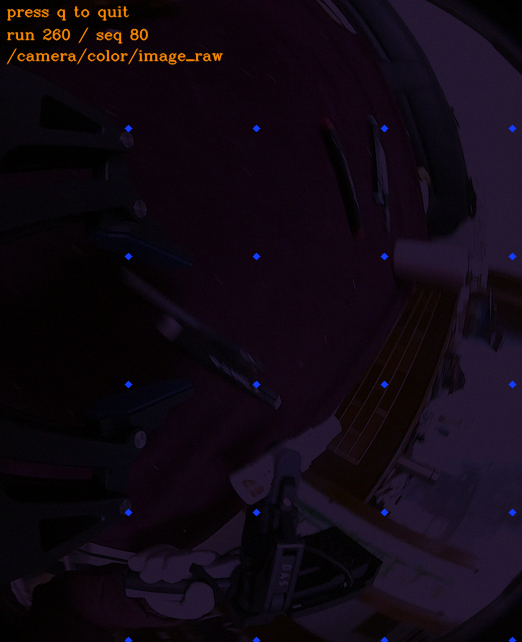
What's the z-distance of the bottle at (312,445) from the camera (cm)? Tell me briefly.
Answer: 17.0cm or so.
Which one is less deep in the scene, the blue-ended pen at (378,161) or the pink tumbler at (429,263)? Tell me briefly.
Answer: That's the blue-ended pen.
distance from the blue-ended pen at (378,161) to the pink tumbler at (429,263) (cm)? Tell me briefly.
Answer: approx 18.0cm
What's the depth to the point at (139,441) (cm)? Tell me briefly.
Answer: Its depth is about 7.8cm.
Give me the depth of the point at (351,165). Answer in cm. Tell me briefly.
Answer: It's about 24.3cm away.
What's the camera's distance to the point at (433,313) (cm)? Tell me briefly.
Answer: That's 91.7cm.
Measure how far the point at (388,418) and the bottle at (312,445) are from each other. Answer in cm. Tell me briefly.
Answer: They're about 73.5cm apart.
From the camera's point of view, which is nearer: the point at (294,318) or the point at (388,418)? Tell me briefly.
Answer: Looks like the point at (294,318).
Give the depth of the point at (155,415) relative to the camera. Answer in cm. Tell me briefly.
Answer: 9.0cm, roughly.
